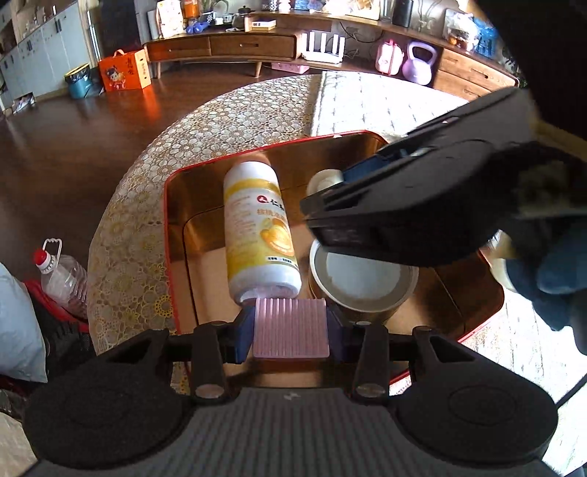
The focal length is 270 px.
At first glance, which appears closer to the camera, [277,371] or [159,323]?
[277,371]

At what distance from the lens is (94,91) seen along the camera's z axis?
167.5 cm

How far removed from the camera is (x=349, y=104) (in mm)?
377

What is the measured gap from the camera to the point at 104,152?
117.5 centimetres

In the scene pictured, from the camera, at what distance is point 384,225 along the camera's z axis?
7.3 centimetres

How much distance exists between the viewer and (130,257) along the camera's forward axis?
0.723 ft

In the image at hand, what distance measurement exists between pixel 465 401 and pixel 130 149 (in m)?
1.506

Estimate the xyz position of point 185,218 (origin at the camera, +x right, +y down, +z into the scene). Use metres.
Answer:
(-0.088, -0.022, 0.217)

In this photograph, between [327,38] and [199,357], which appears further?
[327,38]

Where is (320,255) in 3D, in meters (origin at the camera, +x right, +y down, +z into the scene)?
(0.020, 0.007, 0.185)

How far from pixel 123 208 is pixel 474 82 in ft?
5.790

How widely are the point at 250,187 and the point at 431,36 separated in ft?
5.843

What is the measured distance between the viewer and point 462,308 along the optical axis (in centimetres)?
17.4

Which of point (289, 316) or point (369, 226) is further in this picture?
point (289, 316)

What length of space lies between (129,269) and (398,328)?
22.6cm

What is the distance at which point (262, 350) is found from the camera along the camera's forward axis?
12.6cm

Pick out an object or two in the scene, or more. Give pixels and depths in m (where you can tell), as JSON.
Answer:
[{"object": "red tin box", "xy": [172, 235]}, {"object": "pink ribbed block", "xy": [290, 326], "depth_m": 0.133}, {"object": "ball", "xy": [324, 179]}, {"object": "white lid", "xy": [361, 279], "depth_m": 0.177}, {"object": "red cap", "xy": [40, 257]}, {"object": "wooden cabinet", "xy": [227, 47], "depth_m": 1.404}]

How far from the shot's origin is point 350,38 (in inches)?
56.42
